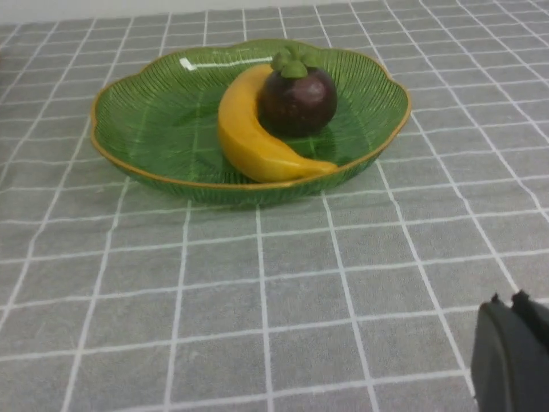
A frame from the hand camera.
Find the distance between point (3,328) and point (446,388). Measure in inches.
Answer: 9.5 in
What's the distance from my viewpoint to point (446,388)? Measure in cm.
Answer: 24.5 cm
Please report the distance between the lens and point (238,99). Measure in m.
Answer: 0.420 m
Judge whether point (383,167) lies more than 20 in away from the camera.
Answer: No
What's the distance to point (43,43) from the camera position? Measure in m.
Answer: 0.677 m
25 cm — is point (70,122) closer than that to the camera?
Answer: No
